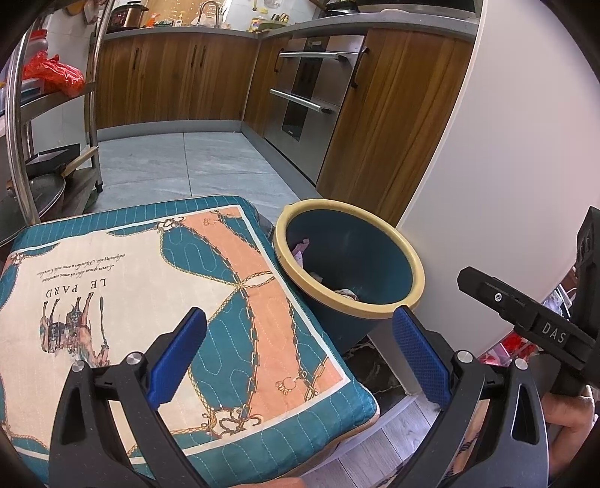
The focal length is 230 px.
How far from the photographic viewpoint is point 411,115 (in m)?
0.448

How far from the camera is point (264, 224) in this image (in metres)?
0.498

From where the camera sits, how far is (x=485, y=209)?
0.887 ft

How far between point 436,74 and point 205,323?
62.4cm

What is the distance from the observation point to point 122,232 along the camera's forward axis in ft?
0.934

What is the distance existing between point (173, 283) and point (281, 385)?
176 mm

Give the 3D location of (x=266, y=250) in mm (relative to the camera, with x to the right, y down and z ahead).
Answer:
(-44, 6, 333)

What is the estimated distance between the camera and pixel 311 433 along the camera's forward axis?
160 mm

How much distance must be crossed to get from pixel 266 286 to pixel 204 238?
124mm

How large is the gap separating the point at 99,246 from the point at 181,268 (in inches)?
5.88

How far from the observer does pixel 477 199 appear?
0.919ft

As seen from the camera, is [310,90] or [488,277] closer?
[488,277]

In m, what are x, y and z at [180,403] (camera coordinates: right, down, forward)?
(-0.107, 0.143, 0.155)

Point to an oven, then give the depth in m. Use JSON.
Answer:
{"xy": [311, 98], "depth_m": 0.778}

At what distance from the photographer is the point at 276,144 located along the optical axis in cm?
109.0

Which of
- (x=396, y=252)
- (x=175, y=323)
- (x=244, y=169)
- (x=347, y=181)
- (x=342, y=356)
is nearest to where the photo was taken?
(x=175, y=323)

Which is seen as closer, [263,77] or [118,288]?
[118,288]

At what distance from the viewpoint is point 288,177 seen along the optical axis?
1.033m
